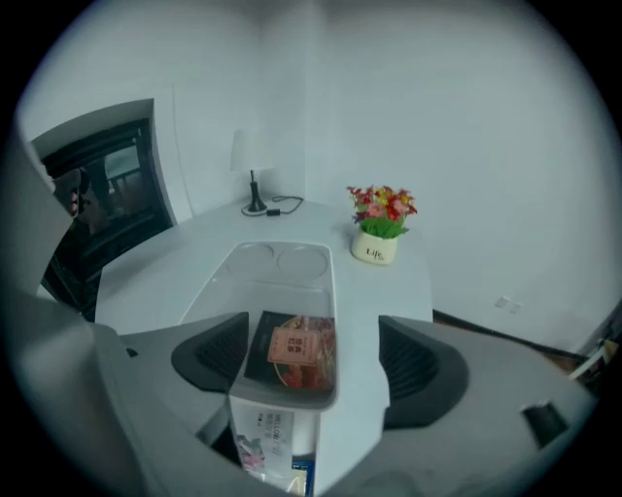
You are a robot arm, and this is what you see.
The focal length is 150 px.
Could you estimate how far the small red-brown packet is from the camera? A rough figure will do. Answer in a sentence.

The small red-brown packet sits about 132 mm away.

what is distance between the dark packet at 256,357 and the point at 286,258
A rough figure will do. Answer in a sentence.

That's roughly 162 mm.

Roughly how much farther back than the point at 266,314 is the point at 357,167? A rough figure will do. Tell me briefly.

Approximately 638 mm.

